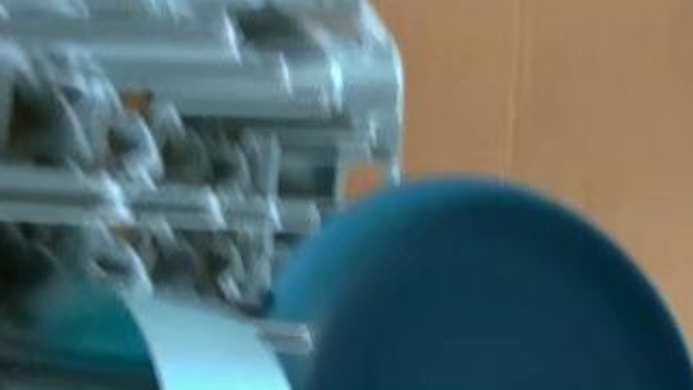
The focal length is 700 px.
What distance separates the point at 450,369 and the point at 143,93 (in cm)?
19.2

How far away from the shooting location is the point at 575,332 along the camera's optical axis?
298 mm

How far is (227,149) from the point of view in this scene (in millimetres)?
398

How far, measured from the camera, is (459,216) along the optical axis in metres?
0.311

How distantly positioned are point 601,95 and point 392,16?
0.210 meters

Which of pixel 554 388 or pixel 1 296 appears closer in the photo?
pixel 1 296

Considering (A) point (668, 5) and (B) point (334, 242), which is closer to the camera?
(B) point (334, 242)

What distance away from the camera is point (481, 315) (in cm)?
32.5

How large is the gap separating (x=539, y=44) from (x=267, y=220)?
433 mm

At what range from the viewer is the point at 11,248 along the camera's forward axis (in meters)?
0.248

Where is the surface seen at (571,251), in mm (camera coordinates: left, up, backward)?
(-95, -23, -285)

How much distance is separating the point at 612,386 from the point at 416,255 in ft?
0.346

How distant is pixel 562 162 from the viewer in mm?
613

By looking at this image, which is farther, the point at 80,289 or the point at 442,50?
the point at 442,50

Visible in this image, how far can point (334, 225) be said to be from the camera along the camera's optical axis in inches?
12.49

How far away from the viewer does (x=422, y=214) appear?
1.034 feet

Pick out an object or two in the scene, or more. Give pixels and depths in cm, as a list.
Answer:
- dark-blue plate (491, 378): 32.4 cm

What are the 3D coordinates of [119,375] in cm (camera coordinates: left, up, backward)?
(7.1, -5.8, -23.1)
